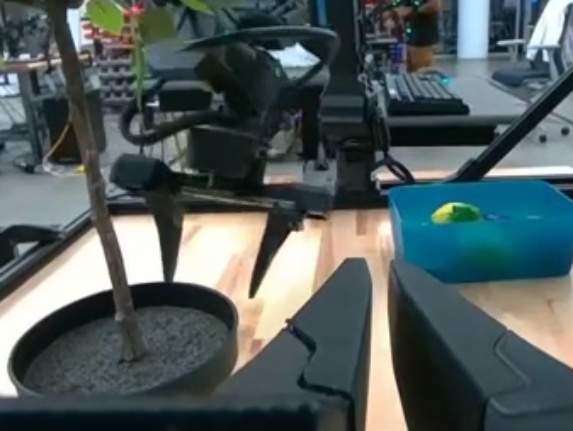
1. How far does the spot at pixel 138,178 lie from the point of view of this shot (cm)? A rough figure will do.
45 centimetres.
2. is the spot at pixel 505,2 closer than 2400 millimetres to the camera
No.
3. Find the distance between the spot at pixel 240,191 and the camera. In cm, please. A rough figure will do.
46 centimetres.
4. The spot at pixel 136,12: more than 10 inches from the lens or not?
Yes.
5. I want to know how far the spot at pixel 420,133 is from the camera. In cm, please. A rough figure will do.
155 centimetres.
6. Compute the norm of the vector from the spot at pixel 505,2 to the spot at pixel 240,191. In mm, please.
4499 millimetres.
